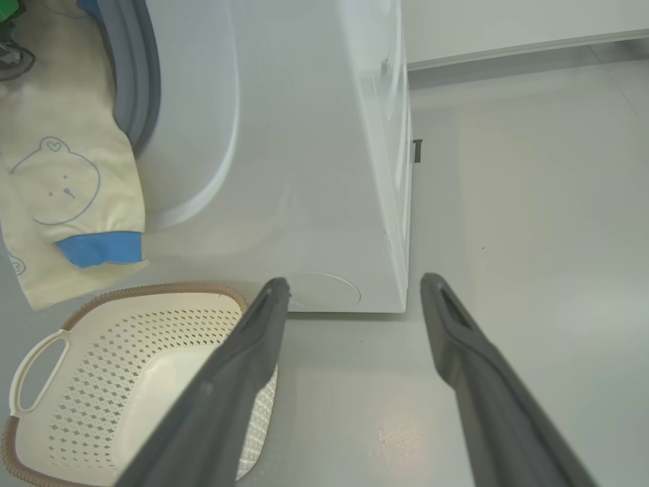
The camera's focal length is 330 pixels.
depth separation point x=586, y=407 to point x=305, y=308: 14.0 cm
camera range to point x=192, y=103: 27.1 cm
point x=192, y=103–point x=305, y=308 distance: 30.4 cm
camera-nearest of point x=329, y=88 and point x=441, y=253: point x=329, y=88
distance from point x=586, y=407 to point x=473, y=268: 22.0 cm
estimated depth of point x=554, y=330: 40.3 cm
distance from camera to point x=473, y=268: 49.3 cm
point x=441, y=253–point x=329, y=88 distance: 38.1 cm
